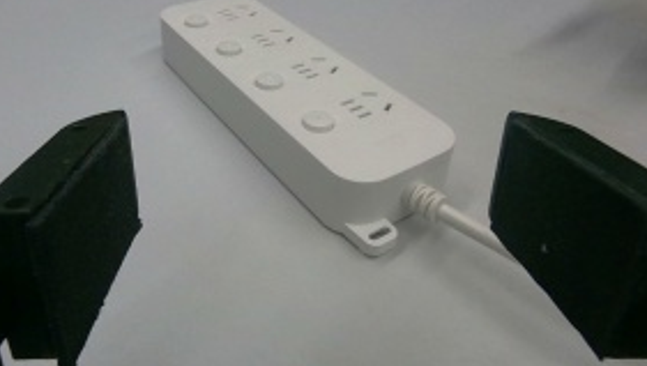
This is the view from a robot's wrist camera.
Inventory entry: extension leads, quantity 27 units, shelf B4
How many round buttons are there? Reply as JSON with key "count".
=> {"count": 4}
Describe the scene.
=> A white power strip with a row of sockets and round buttons lies diagonally on a plain, pale surface, with its white cord running off to the right. Two dark gripper jaws frame it from the left and right sides of the view.
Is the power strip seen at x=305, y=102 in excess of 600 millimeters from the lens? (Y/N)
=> N
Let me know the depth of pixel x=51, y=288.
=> 72 millimeters
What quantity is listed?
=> 27 units
